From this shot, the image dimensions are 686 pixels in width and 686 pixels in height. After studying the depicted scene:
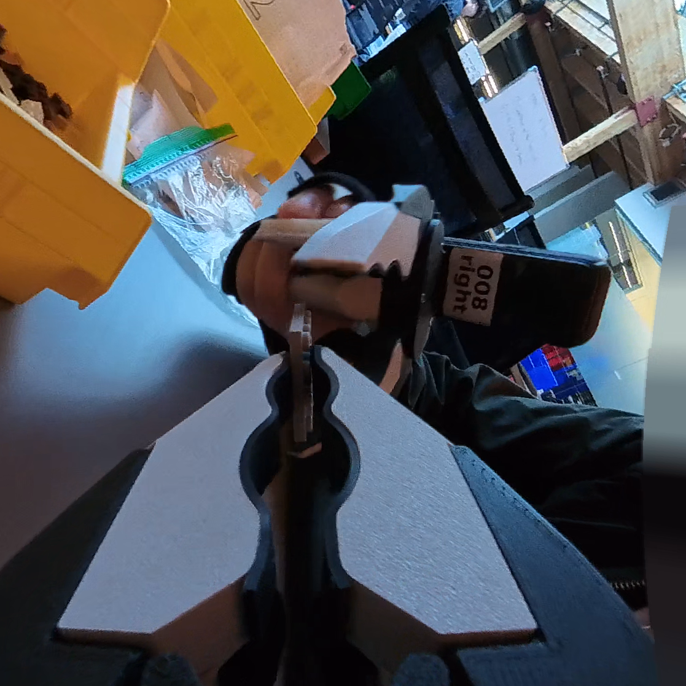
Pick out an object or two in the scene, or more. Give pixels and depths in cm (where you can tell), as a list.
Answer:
- clear plastic bag [196, 199]
- thin grey studded plate [300, 371]: 13.2 cm

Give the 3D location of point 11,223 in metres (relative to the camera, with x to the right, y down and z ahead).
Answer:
(-0.137, -0.047, 0.203)

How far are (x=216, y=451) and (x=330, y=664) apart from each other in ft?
0.87

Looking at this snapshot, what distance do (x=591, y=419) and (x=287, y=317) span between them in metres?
0.33

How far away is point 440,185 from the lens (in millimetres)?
1180

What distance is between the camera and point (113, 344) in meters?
0.29

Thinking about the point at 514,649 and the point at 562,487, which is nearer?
the point at 514,649

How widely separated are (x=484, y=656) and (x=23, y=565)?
0.215 feet

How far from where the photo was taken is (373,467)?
8.9 cm

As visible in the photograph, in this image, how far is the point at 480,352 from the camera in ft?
4.94

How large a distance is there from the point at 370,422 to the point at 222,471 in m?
0.03

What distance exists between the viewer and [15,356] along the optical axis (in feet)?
0.76

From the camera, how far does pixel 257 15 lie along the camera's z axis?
0.60 m

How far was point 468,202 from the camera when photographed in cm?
118.1

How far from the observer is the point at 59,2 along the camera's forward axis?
12.51 inches

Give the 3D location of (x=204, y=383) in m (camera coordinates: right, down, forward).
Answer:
(-0.099, 0.032, 0.346)
